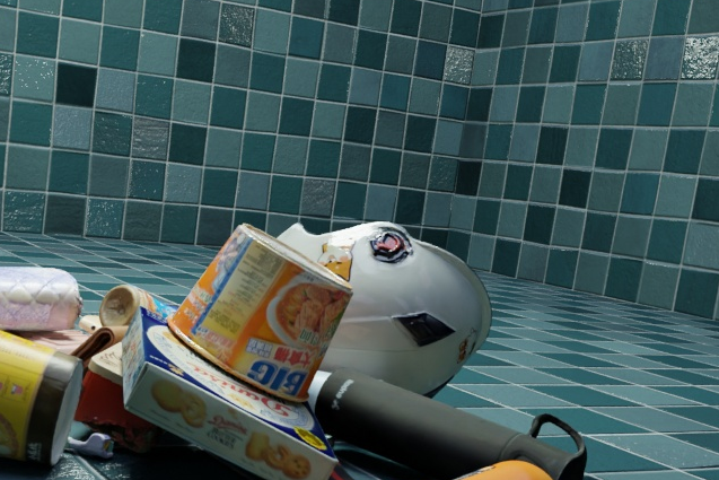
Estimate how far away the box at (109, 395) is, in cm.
99.4
